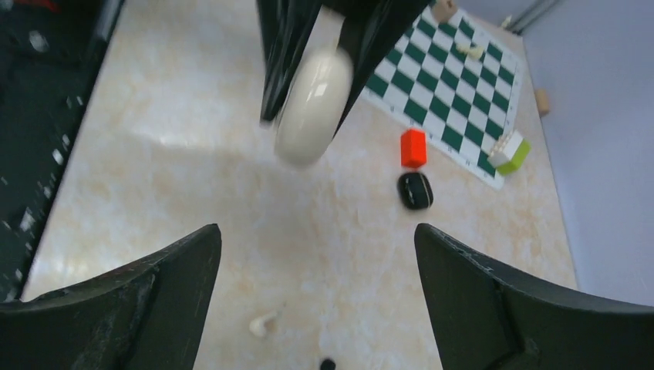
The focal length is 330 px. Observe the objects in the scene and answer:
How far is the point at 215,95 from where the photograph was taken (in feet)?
1.289

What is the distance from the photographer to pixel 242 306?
331 millimetres

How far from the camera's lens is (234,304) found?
0.329m

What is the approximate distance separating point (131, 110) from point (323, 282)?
276 millimetres

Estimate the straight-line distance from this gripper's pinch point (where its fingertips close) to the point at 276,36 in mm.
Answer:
95

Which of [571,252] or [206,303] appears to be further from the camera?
[571,252]

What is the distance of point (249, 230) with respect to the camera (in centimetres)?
35.8

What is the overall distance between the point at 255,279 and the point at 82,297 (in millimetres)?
282

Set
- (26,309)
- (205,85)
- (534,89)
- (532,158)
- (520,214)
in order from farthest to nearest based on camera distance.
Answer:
(534,89), (532,158), (520,214), (205,85), (26,309)

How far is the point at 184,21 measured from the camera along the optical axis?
1.341 feet

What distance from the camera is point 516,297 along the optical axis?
74 mm

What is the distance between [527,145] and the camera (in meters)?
0.541

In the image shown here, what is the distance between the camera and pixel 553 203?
57.4 centimetres

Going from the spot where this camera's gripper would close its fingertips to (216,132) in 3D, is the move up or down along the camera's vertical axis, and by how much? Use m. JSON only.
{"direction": "up", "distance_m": 0.082}

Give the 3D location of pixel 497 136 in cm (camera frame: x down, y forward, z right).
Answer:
(-8.8, 57.1, 29.4)

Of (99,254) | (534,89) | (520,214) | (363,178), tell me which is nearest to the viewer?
(99,254)

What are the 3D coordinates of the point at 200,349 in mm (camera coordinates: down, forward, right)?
(150, 305, -117)

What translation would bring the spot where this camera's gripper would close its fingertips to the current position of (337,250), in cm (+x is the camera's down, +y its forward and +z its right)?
(5.3, 24.0, 1.6)

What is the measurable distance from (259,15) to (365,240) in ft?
0.961

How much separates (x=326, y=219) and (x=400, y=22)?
0.911 feet

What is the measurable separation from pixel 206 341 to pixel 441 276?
26.9cm

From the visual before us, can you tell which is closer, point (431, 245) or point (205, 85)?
point (431, 245)

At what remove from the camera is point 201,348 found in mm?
305

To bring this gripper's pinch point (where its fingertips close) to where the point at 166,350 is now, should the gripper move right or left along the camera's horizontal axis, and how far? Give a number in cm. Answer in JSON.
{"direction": "left", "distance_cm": 4.3}

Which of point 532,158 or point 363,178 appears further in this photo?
point 532,158

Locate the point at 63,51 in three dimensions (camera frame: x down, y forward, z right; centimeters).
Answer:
(-13.8, 33.5, -26.8)

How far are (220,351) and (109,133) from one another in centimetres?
24.1
